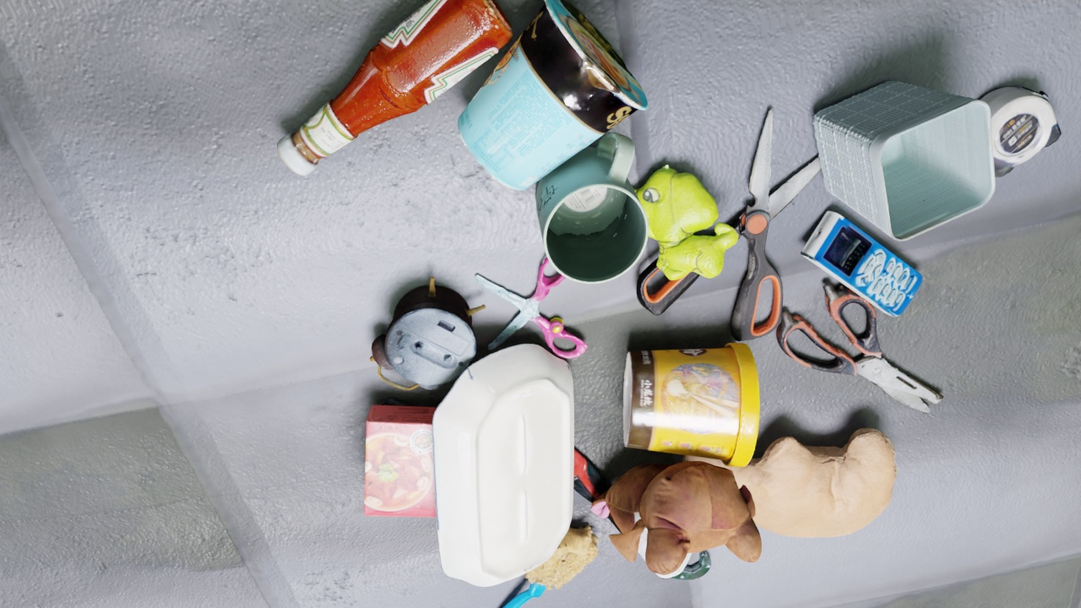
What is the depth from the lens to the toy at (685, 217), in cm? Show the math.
Opposite edges: (649, 177), (717, 275)
Real size across the view ≈ 10.4 cm
Size in pixels = sqrt((717 - 649)^2 + (275 - 177)^2) = 119 px
Focal length ≈ 770 px
Distance from the camera = focal length * real size / size in pixels = 770 * 10.4 / 119 = 67.3 cm
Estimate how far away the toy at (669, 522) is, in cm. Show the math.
Opposite edges: (592, 510), (755, 510)
Real size across the view ≈ 16.1 cm
Size in pixels = 755 - 592 = 163 px
Distance from the camera = focal length * real size / size in pixels = 770 * 16.1 / 163 = 76.1 cm
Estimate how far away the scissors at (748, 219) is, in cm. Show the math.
Opposite edges: (773, 124), (638, 300)
Real size across the view ≈ 20.4 cm
Size in pixels = sqrt((773 - 638)^2 + (300 - 124)^2) = 222 px
Distance from the camera = focal length * real size / size in pixels = 770 * 20.4 / 222 = 70.8 cm
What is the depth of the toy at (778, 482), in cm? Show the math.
Opposite edges: (685, 460), (888, 438)
Real size across the view ≈ 22.1 cm
Size in pixels = sqrt((888 - 685)^2 + (460 - 438)^2) = 204 px
Distance from the camera = focal length * real size / size in pixels = 770 * 22.1 / 204 = 83.4 cm
